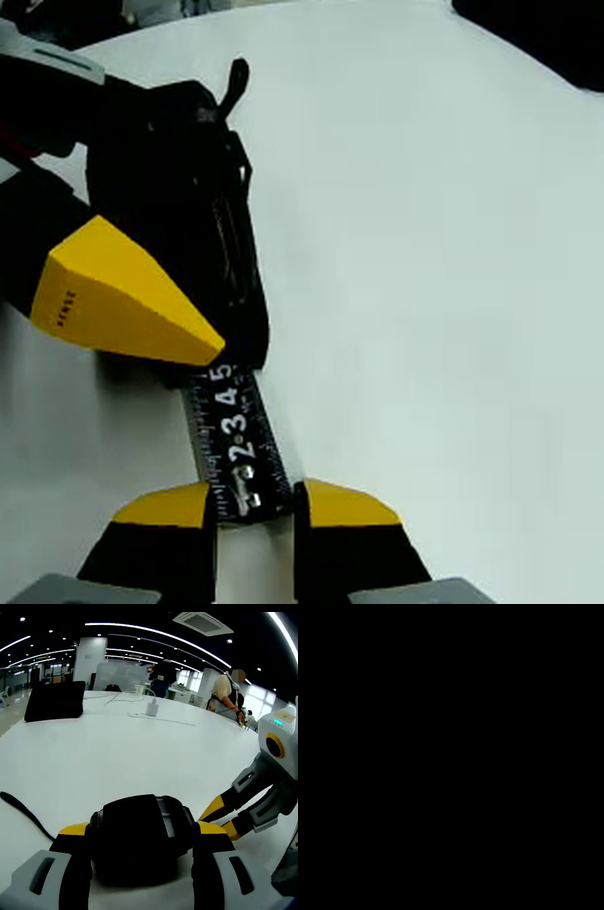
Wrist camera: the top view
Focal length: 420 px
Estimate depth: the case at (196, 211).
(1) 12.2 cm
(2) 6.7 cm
(1) 12.2 cm
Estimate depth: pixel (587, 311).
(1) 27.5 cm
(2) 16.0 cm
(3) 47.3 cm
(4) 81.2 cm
(2) 16.0 cm
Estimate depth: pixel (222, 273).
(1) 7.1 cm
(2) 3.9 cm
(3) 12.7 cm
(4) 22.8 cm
(3) 12.7 cm
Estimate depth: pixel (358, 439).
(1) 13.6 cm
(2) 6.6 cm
(1) 13.6 cm
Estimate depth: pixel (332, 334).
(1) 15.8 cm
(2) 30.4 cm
(1) 15.8 cm
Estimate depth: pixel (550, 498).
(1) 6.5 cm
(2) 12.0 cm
(2) 12.0 cm
